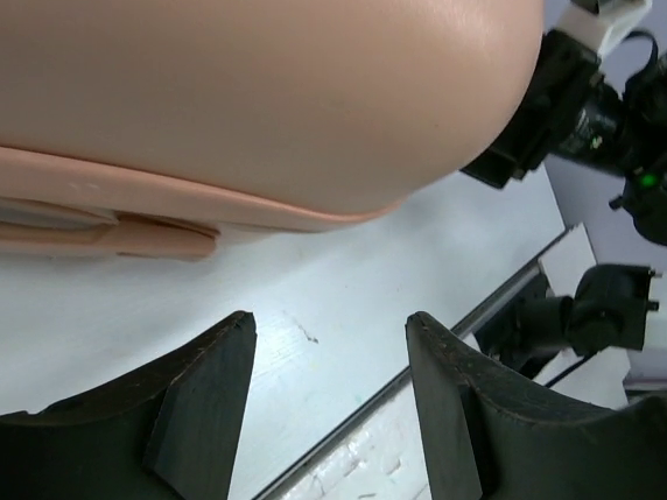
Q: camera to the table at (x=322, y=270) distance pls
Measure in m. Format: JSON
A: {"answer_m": 0.375}
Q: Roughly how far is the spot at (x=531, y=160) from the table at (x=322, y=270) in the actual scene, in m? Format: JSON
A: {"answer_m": 0.178}
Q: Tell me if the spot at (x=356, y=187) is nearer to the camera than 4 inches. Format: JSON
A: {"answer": false}
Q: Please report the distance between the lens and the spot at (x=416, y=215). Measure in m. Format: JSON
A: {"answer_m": 0.469}
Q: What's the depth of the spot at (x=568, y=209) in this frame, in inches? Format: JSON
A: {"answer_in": 29.5}
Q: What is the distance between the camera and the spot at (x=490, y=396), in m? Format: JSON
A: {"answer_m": 0.074}
